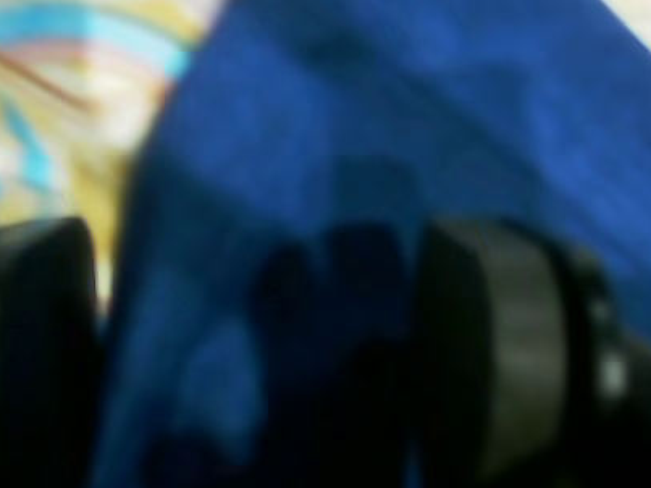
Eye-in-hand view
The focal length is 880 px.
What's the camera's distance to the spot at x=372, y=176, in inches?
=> 4.8 inches.
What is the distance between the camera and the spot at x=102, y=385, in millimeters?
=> 107 millimeters.
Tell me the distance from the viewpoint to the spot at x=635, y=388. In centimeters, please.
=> 8.4 centimeters.
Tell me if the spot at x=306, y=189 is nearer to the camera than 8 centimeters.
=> No.
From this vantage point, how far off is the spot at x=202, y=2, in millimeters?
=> 124 millimeters.
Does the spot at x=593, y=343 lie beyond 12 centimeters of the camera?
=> No.
